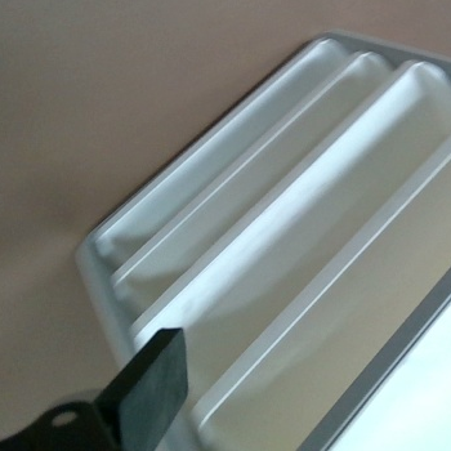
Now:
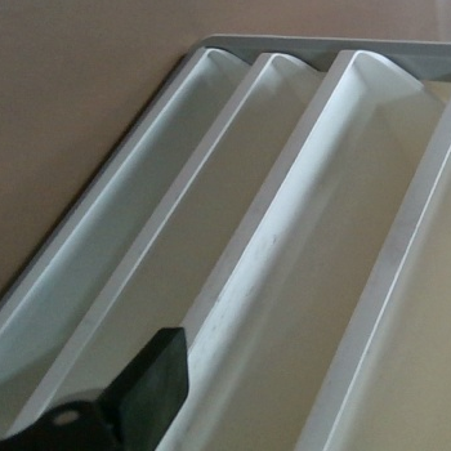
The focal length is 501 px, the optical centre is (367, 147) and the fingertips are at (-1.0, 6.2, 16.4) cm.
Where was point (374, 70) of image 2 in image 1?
[430, 80]
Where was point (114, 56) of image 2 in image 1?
[254, 33]
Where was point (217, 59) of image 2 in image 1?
[328, 49]
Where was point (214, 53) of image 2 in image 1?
[327, 44]
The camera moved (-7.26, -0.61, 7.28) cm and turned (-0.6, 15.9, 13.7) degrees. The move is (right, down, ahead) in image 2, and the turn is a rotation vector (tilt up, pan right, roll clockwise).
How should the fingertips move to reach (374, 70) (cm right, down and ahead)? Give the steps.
Match in image 1: (430, 80)
Lens distortion: small
Corrected for the turn = (430, 80) rotated by (0.6, -15.9, -13.7) degrees = (273, 78)
Shift in x = 273 - 374 = -101 px
Pixels from centre = 273 - 367 = -94 px
Depth = (focal length * move right - pixels from centre * move ahead) / shift = (501 * (-7.26) - (-94) * 7.28) / (-101) = (-3637.26 - (-684.32)) / (-101) = -2952.94 / (-101) = 29.2 cm
Right of the camera = (x - centre x) * depth / focal length = (374 - 367) * 29.2 / 501 = 0.4 cm
Down from the camera = (y - centre y) * depth / focal length = (70 - 147) * 29.2 / 501 = -4.5 cm
Offset = (right, down, depth) - fingertips = (0.4, -4.5, 29.2) - (-1.0, 6.2, 16.4) = (1.4, -10.7, 12.8) cm
Is that point where the fingertips would close? no
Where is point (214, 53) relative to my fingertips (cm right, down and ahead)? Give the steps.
Match in image 1: (327, 44)
Lens distortion: small
Corrected for the turn = (327, 44) rotated by (0.6, -15.9, -13.7) degrees = (155, 62)
Shift in x = 155 - 214 = -59 px
Pixels from centre = 155 - 367 = -212 px
Depth = (focal length * move right - pixels from centre * move ahead) / shift = (501 * (-7.26) - (-212) * 7.28) / (-59) = (-3637.26 - (-1543.36)) / (-59) = -2093.9 / (-59) = 35.5 cm
Right of the camera = (x - centre x) * depth / focal length = (214 - 367) * 35.5 / 501 = -10.8 cm
Down from the camera = (y - centre y) * depth / focal length = (53 - 147) * 35.5 / 501 = -6.7 cm
Offset = (right, down, depth) - fingertips = (-10.8, -6.7, 35.5) - (-1.0, 6.2, 16.4) = (-9.8, -12.9, 19.1) cm
Is that point where the fingertips would close? no
